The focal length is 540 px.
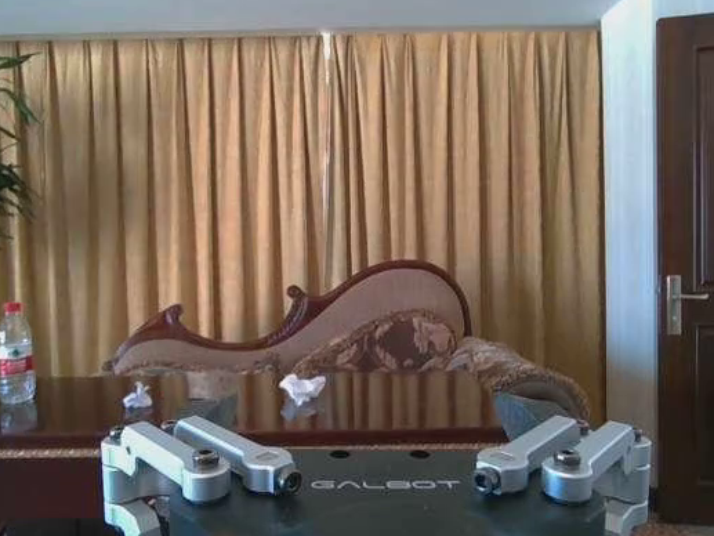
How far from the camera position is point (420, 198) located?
315.2 cm

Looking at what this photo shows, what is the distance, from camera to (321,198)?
3.068 meters

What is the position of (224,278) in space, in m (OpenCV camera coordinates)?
(-0.751, 0.059, 3.043)

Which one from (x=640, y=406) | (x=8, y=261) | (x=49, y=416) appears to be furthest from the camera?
(x=8, y=261)

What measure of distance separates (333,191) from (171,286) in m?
1.066

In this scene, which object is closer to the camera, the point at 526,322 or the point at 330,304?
the point at 330,304

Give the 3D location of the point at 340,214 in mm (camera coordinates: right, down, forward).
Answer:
(-94, -300, 3061)

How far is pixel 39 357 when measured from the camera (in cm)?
296.2

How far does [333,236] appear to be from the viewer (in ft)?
10.030

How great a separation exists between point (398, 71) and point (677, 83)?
4.764 ft

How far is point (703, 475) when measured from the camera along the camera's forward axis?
2.176 metres

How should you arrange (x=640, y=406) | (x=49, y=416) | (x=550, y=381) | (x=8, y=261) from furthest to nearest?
(x=8, y=261), (x=640, y=406), (x=550, y=381), (x=49, y=416)

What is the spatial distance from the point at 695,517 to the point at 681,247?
42.68 inches

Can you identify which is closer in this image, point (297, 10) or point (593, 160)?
point (297, 10)

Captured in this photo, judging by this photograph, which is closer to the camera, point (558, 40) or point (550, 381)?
point (550, 381)

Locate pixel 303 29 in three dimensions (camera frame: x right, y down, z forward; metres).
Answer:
(-0.297, -1.311, 2.977)

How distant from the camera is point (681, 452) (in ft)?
7.194

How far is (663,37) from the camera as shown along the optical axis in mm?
2211

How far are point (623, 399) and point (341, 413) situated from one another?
80.94 inches

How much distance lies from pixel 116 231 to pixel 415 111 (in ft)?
6.053

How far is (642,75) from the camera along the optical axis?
2.361 m

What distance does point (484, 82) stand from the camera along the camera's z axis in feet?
10.317

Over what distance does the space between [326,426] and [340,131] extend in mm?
2387
